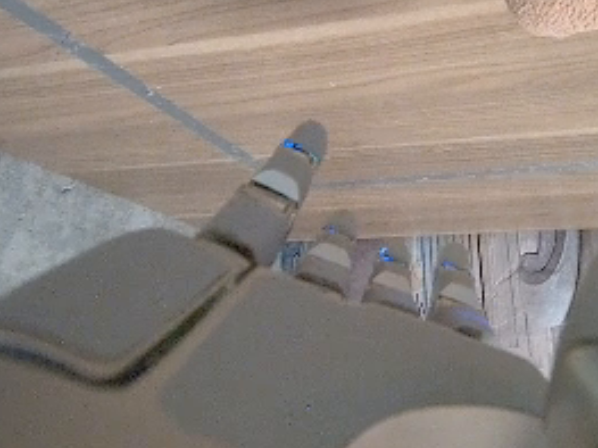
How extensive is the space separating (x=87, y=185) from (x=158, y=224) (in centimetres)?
12.0

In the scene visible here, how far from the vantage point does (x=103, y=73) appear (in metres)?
0.397

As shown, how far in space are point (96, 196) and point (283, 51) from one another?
0.408 metres

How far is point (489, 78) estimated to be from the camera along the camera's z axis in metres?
0.327

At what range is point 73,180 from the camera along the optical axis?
25.44 inches

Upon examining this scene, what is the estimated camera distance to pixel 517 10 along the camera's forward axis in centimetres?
19.5

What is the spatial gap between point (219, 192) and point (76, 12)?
1.047 ft

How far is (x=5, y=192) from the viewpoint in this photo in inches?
22.94

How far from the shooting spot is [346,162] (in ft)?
1.664

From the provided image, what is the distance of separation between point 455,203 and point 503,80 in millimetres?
289

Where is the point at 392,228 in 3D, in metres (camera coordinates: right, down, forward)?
(0.142, 0.006, 0.746)

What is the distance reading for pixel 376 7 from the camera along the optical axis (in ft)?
0.915

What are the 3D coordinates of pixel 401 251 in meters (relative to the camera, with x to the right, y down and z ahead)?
(0.166, 0.040, 0.796)

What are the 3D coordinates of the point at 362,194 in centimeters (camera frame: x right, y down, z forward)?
(7.8, -3.3, 60.0)

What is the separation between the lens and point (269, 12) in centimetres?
30.0

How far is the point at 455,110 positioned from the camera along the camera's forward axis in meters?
0.379
